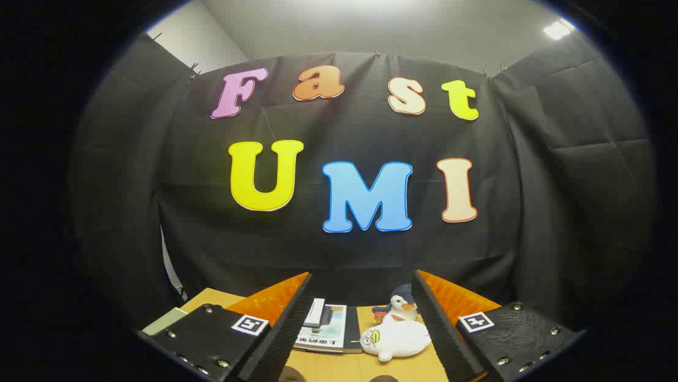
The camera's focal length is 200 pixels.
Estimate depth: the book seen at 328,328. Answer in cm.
About 46.1 centimetres
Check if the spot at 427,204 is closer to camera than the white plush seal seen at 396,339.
Nope
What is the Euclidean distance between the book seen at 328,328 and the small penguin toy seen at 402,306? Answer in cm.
About 23.2 centimetres
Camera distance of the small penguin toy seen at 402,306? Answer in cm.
About 44.9 centimetres
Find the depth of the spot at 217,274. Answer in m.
About 0.759 metres
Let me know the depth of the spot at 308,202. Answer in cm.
About 77.4 centimetres
